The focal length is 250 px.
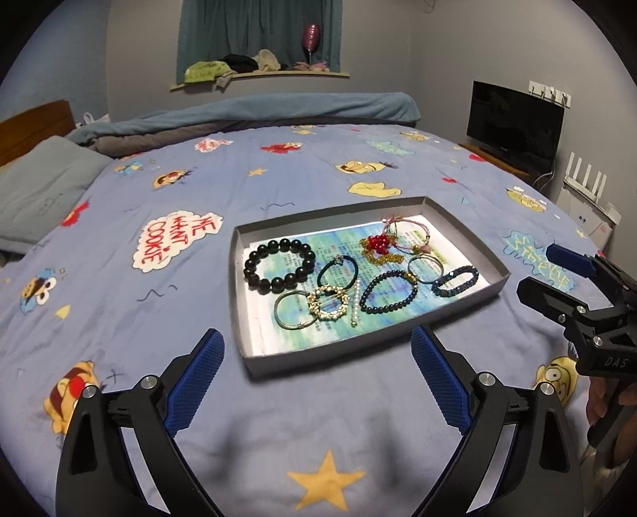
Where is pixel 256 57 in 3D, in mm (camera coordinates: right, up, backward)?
(-595, 1986, -1698)

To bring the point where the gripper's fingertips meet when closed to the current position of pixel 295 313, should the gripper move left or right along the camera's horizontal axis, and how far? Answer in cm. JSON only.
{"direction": "left", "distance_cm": 2.3}

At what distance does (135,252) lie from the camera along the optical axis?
30.2 cm

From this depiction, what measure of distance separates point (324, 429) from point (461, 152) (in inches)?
38.65

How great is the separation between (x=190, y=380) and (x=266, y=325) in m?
0.152

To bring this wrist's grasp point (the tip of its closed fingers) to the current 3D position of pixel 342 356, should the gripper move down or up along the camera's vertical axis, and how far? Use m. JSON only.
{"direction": "down", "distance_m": 0.046}

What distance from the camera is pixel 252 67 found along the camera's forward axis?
162.5 cm

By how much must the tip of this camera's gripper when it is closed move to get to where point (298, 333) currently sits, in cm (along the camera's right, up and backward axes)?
(-1.8, -3.0, -8.7)

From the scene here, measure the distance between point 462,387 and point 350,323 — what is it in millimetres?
164

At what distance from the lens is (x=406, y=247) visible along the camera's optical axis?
304 mm

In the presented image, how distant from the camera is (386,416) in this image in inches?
6.12

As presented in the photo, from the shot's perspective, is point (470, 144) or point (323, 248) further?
point (470, 144)

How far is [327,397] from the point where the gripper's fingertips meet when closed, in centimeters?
8.2

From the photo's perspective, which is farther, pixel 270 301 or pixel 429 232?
pixel 429 232

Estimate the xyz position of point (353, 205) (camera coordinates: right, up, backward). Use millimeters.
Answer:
(49, 81, -334)

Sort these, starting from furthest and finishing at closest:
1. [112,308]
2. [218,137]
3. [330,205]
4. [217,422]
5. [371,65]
[371,65], [218,137], [330,205], [112,308], [217,422]

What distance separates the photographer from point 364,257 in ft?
0.986

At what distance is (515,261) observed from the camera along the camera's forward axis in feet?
0.941

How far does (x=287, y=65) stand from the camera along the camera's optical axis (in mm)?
1954

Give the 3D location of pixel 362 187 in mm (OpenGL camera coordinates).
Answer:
(85, 144, -452)

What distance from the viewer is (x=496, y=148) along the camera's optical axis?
1147 mm

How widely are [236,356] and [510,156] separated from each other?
1.699m

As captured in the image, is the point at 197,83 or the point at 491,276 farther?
the point at 197,83

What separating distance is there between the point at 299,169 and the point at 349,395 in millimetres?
491

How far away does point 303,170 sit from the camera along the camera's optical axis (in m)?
0.533

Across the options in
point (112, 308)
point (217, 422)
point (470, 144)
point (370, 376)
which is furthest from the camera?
point (470, 144)

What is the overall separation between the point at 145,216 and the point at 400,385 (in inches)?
19.48
